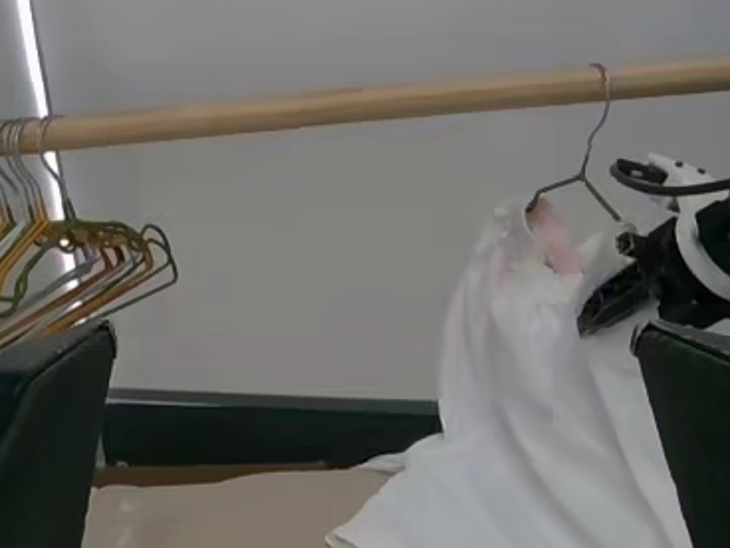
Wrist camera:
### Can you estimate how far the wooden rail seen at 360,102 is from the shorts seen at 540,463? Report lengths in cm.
~33.1 centimeters.

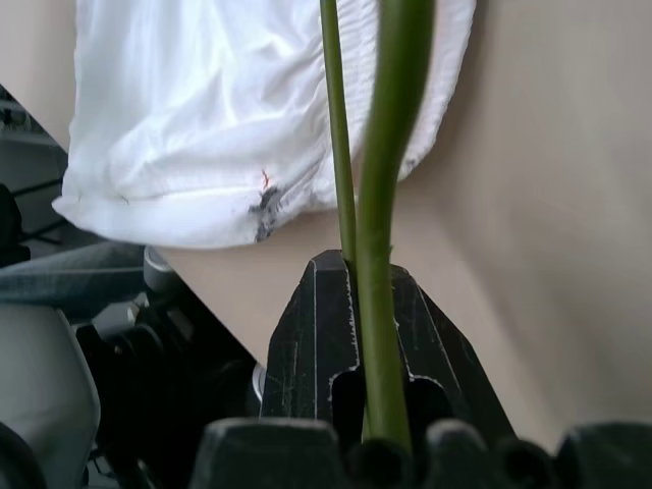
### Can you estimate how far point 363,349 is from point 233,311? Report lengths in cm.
~16.6 centimeters.

